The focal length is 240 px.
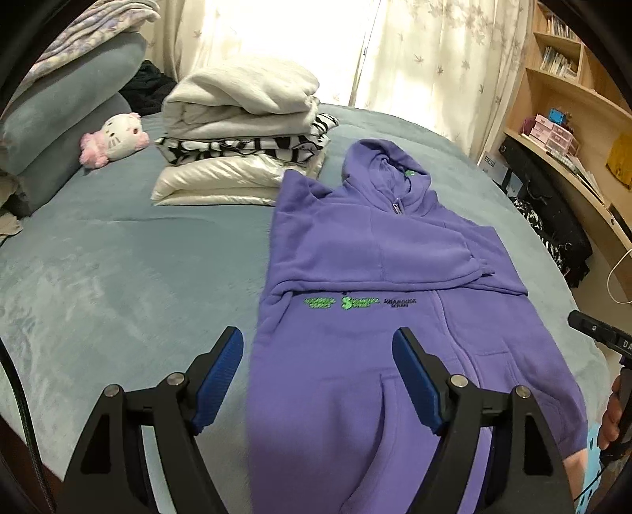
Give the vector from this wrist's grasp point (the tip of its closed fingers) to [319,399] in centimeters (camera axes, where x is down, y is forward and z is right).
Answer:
(8.2, 6.4, 0.5)

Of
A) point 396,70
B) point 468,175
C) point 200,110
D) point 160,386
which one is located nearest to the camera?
point 160,386

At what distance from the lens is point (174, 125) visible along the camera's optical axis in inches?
11.72

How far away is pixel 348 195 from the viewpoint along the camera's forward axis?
42.8 centimetres

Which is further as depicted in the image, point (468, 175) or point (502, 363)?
point (468, 175)

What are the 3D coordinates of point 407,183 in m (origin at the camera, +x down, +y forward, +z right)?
(-0.196, 0.513, 0.216)

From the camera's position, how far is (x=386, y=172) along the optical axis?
52.0 centimetres

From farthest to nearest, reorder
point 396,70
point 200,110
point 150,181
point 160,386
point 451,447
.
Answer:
point 396,70
point 150,181
point 200,110
point 160,386
point 451,447

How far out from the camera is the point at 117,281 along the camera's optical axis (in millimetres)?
243

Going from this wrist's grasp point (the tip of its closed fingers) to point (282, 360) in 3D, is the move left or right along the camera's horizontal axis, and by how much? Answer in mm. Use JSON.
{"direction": "left", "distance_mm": 30}

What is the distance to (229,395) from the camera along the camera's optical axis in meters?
0.190

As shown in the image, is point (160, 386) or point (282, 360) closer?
point (160, 386)

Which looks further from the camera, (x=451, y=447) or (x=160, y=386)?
(x=160, y=386)

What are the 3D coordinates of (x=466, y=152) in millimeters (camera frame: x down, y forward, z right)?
(-664, 1085, 875)

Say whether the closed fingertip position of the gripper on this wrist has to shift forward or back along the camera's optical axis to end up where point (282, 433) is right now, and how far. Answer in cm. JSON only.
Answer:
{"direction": "forward", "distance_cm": 3.8}

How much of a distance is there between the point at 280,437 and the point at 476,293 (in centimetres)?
34.8

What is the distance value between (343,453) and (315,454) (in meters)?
0.025

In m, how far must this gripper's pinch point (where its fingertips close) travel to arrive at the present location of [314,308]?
0.139

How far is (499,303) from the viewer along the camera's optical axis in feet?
1.057

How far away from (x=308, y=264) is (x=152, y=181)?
0.395 metres

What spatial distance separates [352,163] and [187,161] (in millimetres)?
341

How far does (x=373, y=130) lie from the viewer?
2.708 ft

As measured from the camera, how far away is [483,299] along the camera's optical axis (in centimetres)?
32.3

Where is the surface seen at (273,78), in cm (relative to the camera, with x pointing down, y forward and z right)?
(-29.8, 29.4, -6.5)

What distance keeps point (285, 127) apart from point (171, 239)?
24.0 cm

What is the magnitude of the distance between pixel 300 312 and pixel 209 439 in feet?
0.533

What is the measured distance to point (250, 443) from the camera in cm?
16.0
